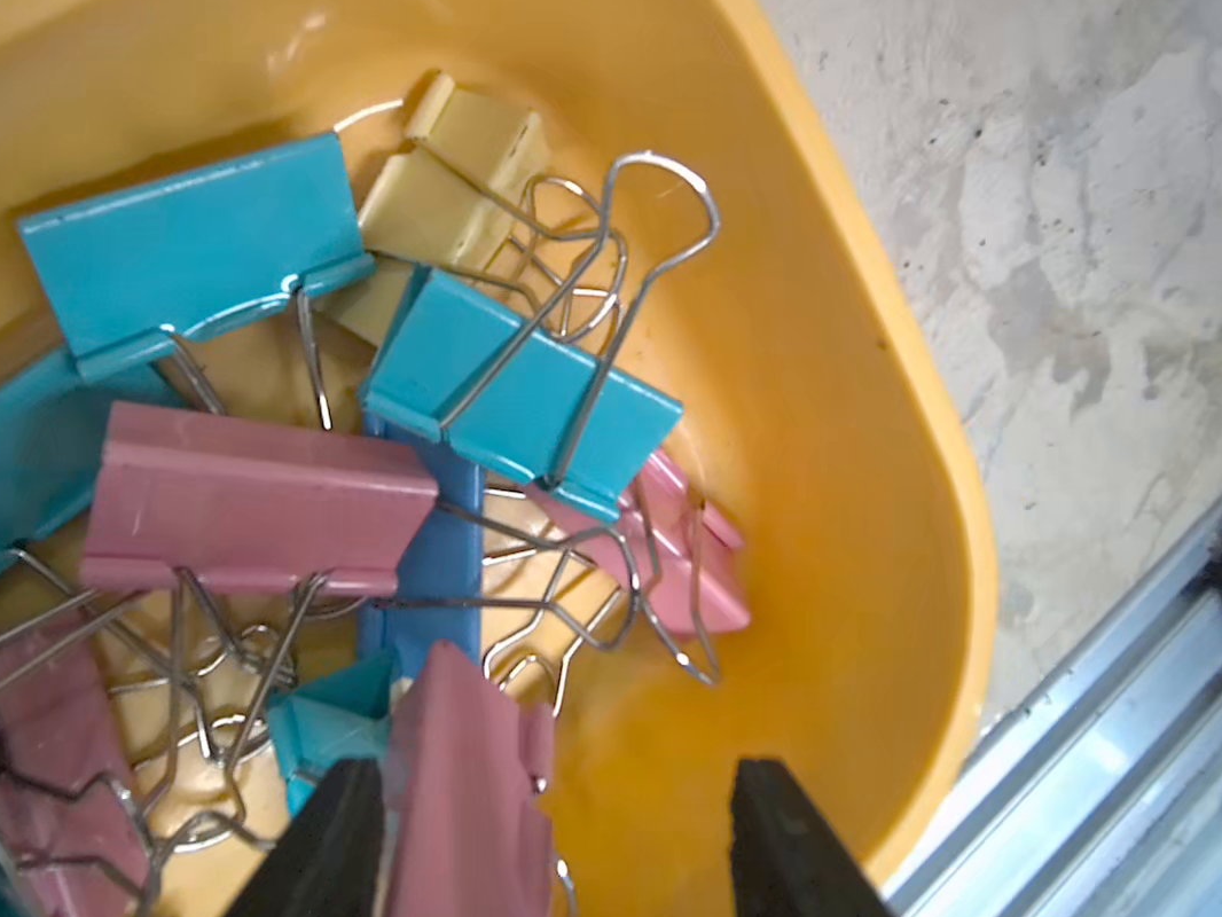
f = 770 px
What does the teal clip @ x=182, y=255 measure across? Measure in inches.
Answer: About 1 in
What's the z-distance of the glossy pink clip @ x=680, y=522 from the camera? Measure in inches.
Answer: About 7 in
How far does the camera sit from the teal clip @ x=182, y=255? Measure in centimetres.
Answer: About 13 cm
